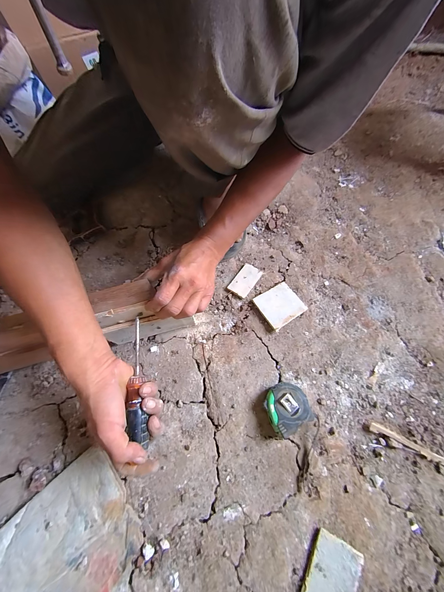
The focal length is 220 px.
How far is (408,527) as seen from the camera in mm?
325

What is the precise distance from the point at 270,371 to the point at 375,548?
0.882 ft

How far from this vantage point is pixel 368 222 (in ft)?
1.71

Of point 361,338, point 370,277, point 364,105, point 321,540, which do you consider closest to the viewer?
point 364,105

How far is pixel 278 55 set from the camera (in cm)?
13.7

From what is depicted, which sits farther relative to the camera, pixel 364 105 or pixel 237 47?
pixel 364 105

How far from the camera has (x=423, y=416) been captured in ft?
1.26

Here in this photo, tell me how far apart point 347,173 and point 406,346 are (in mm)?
452

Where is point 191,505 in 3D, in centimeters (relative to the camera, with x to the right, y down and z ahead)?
(-4.5, 31.2, 33.3)

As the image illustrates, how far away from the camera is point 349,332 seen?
1.421 feet

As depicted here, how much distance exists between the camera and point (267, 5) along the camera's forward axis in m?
0.12

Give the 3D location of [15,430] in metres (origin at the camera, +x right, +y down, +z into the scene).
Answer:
(-0.358, 0.234, 0.389)

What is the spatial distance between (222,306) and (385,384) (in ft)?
1.09

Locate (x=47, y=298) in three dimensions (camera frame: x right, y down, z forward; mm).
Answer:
(-211, 2, 270)

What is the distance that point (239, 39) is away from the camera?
12.2 centimetres

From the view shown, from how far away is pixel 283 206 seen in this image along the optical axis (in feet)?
1.79

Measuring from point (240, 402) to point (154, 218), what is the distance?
0.46 m

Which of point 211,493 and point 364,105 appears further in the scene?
point 211,493

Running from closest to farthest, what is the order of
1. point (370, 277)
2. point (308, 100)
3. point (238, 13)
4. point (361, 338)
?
point (238, 13), point (308, 100), point (361, 338), point (370, 277)

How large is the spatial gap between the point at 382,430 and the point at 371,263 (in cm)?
31.9

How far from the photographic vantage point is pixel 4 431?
1.277 ft

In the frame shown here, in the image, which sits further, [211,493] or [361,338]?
[361,338]

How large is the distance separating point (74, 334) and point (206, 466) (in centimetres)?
28.2
